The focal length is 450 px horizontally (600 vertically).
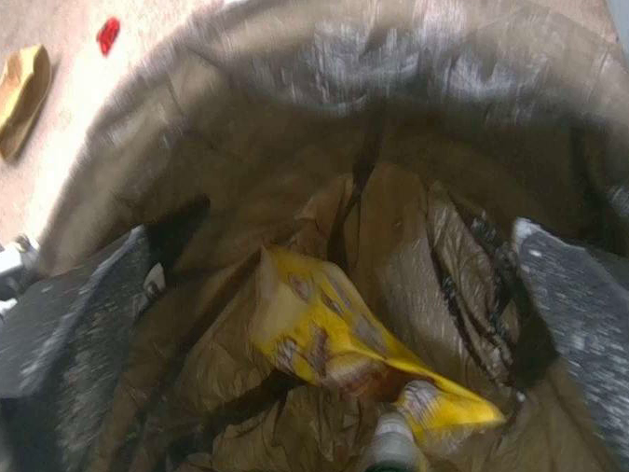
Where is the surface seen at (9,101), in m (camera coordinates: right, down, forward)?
(-0.605, -0.201, 0.863)

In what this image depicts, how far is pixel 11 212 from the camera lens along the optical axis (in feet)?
2.787

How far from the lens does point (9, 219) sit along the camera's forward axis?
2.770 ft

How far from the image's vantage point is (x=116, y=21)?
945 mm

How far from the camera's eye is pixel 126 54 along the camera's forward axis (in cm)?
90.1

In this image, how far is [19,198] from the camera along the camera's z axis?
85.7cm

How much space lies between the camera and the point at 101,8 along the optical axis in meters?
0.984

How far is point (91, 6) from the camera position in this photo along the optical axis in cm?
99.9

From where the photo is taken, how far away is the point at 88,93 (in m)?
0.902

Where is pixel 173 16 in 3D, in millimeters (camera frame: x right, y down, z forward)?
(-284, -331, 892)

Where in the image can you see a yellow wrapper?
[331,337]
